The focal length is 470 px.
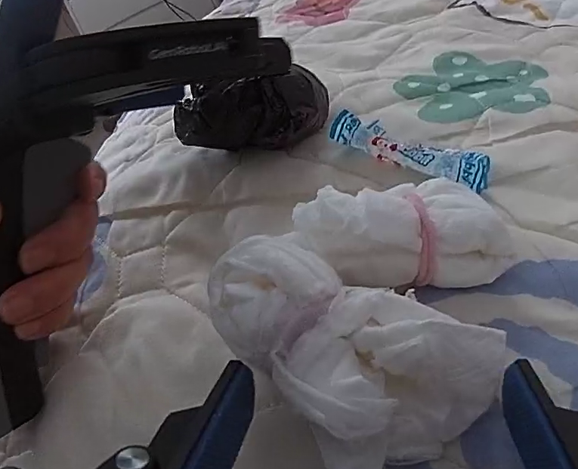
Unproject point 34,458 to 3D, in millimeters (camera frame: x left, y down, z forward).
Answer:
(112, 90, 158)

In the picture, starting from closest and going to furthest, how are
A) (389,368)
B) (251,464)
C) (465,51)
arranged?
(389,368) < (251,464) < (465,51)

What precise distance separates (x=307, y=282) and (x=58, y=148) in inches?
4.67

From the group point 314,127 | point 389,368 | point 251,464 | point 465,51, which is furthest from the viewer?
point 465,51

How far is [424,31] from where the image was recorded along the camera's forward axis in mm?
324

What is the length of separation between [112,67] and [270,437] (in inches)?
5.01

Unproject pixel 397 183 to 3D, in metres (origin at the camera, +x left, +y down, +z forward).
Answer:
(-0.047, -0.023, 0.201)

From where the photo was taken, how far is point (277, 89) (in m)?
0.22

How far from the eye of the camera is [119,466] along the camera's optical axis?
79mm

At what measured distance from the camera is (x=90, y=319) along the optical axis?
202 millimetres

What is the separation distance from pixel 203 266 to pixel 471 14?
292 millimetres

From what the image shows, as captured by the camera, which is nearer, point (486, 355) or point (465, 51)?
point (486, 355)

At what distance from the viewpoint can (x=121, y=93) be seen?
15.7 cm

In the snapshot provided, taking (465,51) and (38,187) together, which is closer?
(38,187)

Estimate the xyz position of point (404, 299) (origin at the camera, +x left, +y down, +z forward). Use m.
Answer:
(-0.030, 0.017, 0.116)

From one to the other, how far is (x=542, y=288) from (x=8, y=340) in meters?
0.20

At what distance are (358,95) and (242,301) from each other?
7.55 inches

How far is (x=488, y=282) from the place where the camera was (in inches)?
5.81

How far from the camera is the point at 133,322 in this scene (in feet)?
0.62

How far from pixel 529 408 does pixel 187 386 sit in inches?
4.44

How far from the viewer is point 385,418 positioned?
0.10m

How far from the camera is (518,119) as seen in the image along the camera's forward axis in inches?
8.25
